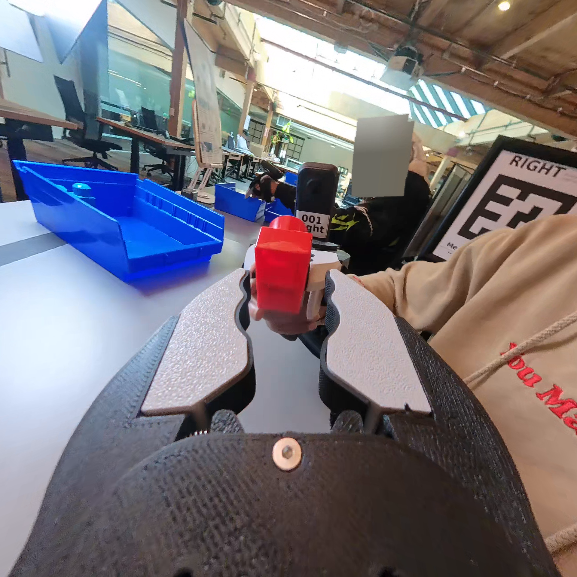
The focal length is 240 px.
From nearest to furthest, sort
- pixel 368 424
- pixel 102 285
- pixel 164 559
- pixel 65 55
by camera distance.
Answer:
pixel 164 559, pixel 368 424, pixel 102 285, pixel 65 55

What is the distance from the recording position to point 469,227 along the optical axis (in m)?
0.604

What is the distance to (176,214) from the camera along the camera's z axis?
555mm

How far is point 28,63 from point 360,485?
253.63 inches

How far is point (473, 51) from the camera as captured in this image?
344.2 centimetres

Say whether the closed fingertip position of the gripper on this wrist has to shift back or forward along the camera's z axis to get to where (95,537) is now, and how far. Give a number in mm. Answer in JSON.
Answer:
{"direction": "back", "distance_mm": 105}

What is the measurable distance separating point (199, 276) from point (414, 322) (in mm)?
388

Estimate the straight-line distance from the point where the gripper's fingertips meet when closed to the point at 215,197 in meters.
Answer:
0.911

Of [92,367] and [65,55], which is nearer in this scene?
[92,367]

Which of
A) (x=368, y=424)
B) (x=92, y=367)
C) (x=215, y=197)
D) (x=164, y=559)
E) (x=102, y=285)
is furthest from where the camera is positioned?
(x=215, y=197)

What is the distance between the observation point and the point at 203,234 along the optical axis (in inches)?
20.74

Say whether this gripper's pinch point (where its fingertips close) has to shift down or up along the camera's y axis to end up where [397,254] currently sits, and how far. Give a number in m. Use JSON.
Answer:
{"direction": "up", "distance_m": 0.122}

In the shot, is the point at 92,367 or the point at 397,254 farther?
the point at 397,254

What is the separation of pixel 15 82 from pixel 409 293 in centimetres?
623.6

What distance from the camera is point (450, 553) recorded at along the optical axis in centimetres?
3.8

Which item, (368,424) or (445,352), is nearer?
(368,424)

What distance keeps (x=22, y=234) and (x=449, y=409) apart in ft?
2.017

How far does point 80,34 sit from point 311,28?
5.056m

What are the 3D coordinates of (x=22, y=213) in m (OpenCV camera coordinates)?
(-0.513, -0.144, 0.468)

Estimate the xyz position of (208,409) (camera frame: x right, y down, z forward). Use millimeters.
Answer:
(-21, 32, 64)

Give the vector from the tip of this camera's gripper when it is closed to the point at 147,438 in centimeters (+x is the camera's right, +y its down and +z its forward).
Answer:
(-3.2, 4.3, -8.9)

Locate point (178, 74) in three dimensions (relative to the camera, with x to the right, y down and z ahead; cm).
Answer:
(-197.2, -382.3, 433.5)

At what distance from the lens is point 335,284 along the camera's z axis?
11.2 cm

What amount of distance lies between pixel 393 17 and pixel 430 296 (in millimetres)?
4853

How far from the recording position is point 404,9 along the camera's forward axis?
336.7cm

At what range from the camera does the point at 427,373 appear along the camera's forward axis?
7.2 cm

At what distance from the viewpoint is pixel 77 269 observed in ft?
1.233
